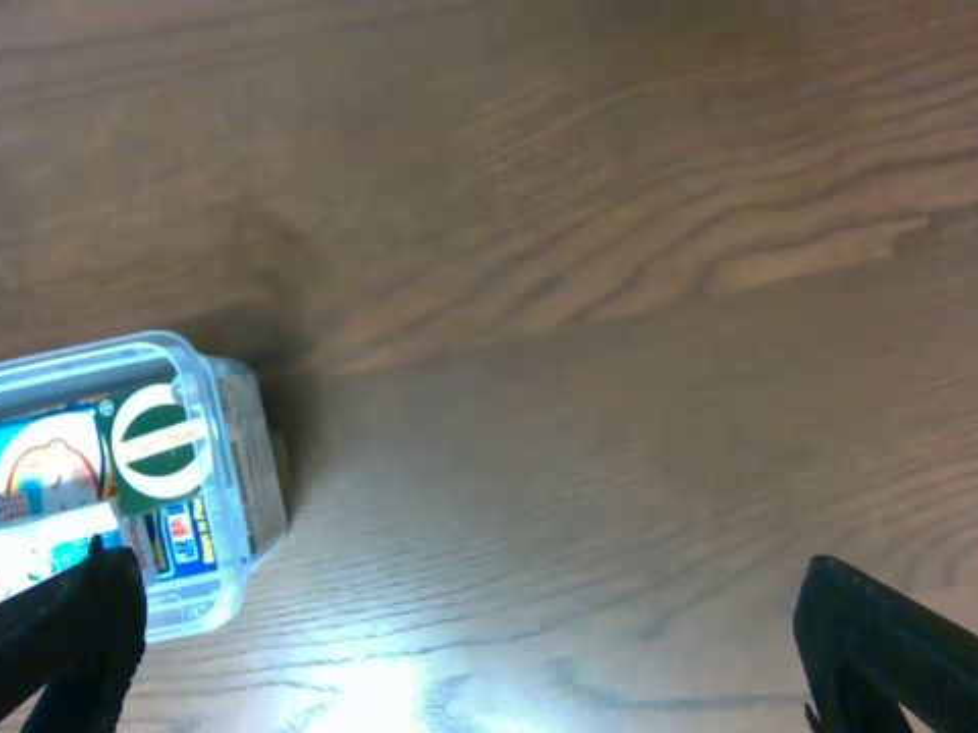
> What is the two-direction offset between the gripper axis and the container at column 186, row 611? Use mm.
Left 140 mm, down 174 mm.
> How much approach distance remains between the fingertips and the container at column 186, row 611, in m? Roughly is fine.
0.17 m.
